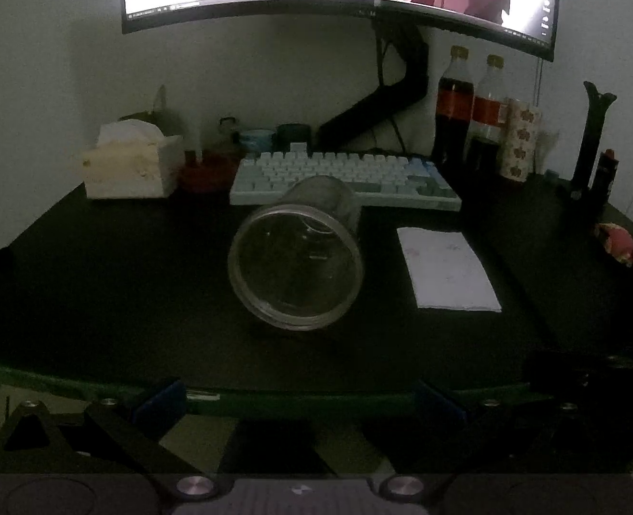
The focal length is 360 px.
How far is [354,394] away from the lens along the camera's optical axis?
0.218 meters

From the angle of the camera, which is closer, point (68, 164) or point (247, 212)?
point (247, 212)

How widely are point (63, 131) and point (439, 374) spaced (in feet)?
2.837

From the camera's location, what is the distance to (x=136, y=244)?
0.364 metres

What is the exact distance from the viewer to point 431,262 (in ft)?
1.165

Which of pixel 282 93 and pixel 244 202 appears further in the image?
pixel 282 93

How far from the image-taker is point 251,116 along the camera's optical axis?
0.684 meters

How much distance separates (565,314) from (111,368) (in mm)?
408

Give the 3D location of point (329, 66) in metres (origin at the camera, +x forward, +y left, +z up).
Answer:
(0.640, -0.030, 0.379)

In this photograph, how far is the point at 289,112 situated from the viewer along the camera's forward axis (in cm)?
68.6

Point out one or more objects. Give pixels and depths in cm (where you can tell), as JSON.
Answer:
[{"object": "clear plastic jar", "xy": [296, 263]}, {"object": "keyboard", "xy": [341, 181]}, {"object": "tissue box", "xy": [129, 167], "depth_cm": 44.9}, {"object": "folded white paper towel", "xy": [446, 268], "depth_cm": 34.9}]

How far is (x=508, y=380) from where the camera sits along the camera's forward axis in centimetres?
22.8

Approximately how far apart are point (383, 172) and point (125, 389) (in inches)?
17.23

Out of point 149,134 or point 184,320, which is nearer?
point 184,320

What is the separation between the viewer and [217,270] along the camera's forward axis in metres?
0.327

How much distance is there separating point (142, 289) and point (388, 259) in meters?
0.239

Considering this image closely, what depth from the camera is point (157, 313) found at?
272mm

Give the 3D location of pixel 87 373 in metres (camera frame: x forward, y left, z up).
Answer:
(0.211, 0.166, -0.080)
